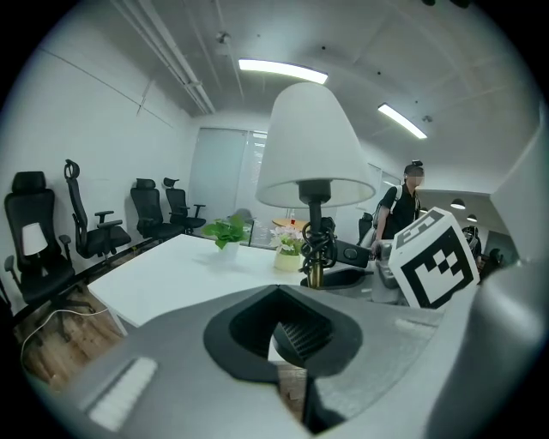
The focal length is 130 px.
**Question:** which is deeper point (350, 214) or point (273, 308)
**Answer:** point (350, 214)

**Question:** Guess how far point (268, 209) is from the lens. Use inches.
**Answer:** 101.6

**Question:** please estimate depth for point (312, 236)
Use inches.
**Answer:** 6.1

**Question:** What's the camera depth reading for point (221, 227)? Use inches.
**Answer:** 21.1

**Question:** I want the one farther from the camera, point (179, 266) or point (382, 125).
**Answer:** point (382, 125)

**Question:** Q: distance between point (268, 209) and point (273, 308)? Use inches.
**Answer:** 98.7

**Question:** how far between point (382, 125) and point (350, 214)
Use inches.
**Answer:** 95.8

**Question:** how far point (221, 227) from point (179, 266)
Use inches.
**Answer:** 9.1

